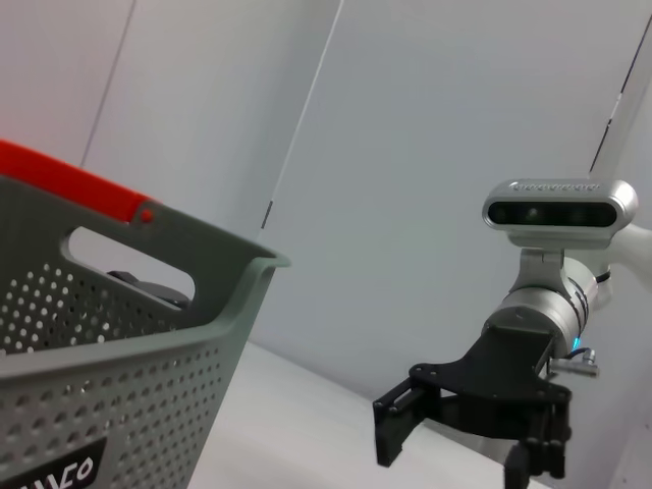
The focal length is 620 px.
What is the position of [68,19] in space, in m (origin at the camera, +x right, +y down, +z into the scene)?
(-0.194, -0.177, 0.485)

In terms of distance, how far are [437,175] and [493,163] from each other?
0.243 ft

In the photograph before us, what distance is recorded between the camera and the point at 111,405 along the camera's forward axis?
25.0cm

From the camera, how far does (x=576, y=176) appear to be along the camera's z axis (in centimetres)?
80.8

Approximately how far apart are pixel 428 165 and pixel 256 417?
0.418 m

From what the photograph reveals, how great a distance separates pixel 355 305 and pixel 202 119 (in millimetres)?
339

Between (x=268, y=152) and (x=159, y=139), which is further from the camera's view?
(x=268, y=152)

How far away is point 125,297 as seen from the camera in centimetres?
43.7

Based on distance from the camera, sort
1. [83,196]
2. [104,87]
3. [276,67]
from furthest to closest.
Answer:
[276,67] → [104,87] → [83,196]

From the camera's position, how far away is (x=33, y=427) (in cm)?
21.0

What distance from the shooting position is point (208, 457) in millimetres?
513

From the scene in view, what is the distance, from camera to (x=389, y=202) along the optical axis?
2.825 feet

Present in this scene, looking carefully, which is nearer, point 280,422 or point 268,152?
point 280,422

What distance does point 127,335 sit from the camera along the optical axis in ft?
1.419

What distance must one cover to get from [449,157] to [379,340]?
0.269 m

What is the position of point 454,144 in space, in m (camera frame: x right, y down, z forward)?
(0.183, -0.141, 0.842)

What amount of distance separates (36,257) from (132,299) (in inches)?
3.22

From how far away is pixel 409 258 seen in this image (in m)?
0.852

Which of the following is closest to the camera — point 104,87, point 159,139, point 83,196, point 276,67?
point 83,196

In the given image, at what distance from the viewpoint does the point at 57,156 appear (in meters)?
0.520

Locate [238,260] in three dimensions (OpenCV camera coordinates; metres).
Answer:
(-0.052, 0.008, 0.403)

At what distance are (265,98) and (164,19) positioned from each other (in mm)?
227

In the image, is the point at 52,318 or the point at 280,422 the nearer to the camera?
the point at 52,318
